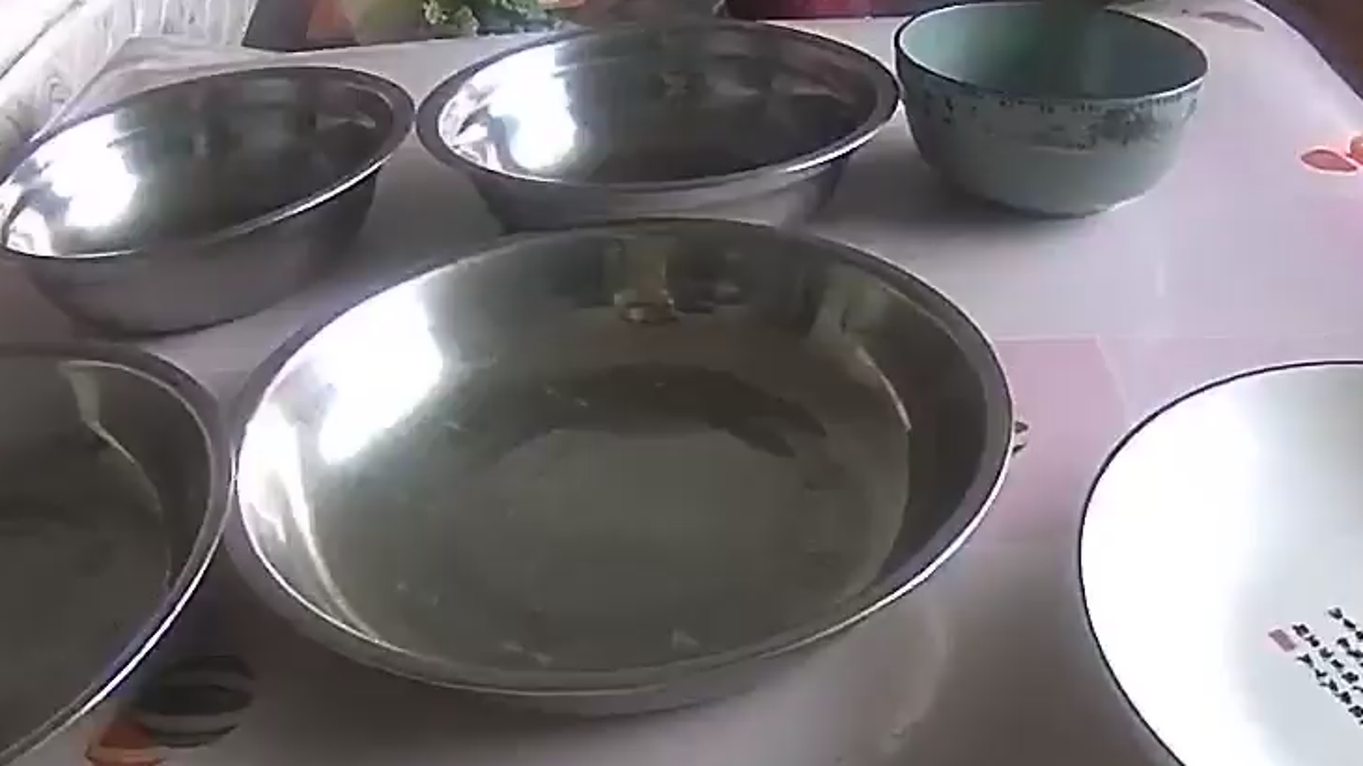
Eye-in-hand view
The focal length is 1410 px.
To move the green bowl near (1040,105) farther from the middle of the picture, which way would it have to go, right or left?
Right
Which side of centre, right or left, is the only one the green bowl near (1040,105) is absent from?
Left
